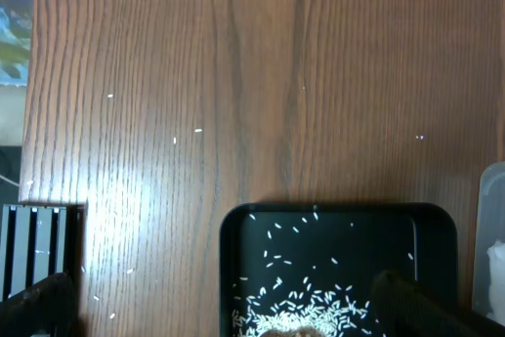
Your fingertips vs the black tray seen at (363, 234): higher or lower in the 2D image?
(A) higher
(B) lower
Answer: (B) lower
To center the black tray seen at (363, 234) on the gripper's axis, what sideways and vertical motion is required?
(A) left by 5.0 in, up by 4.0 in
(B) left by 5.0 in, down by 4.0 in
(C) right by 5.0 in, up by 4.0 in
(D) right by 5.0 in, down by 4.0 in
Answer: (D) right by 5.0 in, down by 4.0 in
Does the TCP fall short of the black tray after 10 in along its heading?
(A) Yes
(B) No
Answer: (B) No
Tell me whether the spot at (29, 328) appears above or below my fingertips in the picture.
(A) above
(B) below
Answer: (B) below
